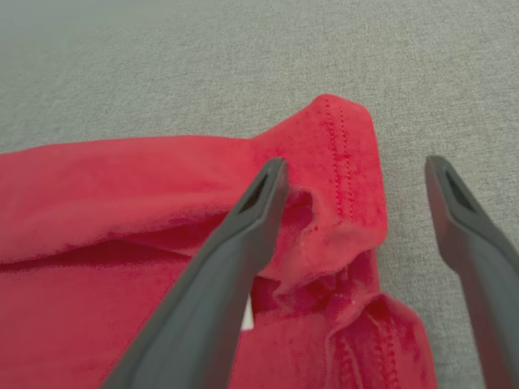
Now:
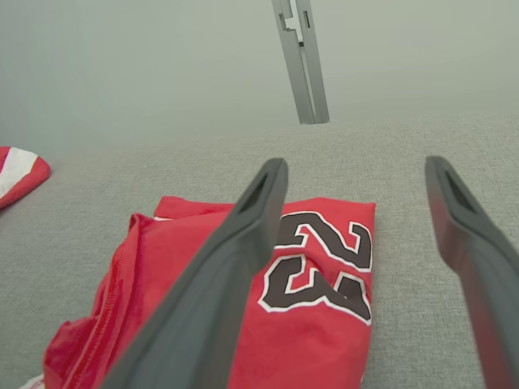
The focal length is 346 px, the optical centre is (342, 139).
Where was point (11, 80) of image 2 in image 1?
out of view
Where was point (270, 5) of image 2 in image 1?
out of view
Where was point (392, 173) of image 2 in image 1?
[268, 61]
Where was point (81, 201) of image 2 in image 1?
out of view
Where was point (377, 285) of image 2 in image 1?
hidden
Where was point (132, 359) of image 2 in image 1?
on the gripper
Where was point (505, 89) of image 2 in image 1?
out of view
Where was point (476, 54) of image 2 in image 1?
out of view
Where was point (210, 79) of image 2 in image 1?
out of view
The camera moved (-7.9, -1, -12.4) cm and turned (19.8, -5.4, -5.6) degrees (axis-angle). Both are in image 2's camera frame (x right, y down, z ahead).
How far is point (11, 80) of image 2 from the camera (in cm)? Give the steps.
In image 1: out of view, so can't triangulate
Depth ≈ 88.9 cm
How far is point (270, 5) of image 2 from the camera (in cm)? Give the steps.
In image 1: out of view, so can't triangulate
Depth ≈ 74.9 cm
